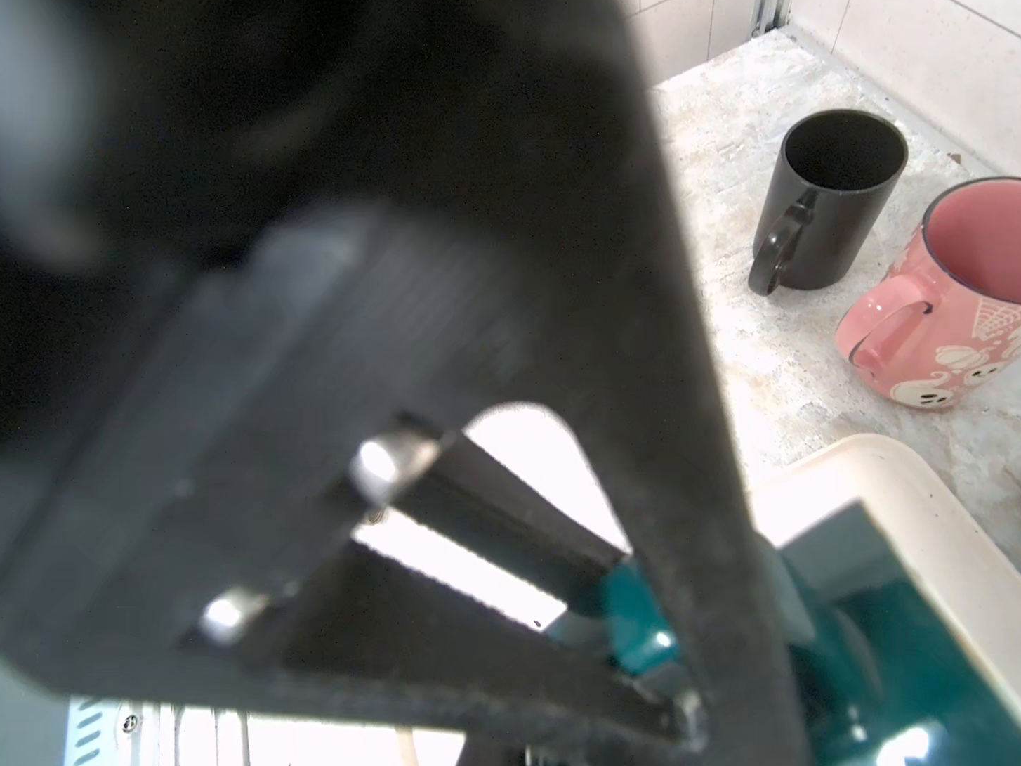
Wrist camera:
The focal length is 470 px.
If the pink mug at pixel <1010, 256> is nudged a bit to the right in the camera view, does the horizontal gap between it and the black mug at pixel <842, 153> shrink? no
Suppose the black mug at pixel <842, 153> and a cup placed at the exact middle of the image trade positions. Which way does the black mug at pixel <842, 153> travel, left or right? left
